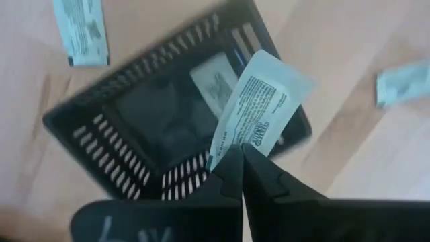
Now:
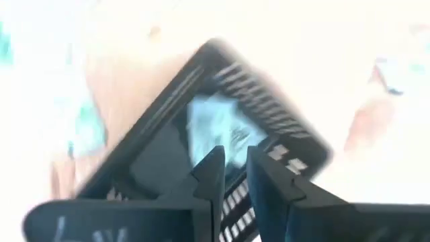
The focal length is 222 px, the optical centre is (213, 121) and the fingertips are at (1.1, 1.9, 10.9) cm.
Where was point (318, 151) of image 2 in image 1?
[299, 129]
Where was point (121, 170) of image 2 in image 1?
[109, 101]
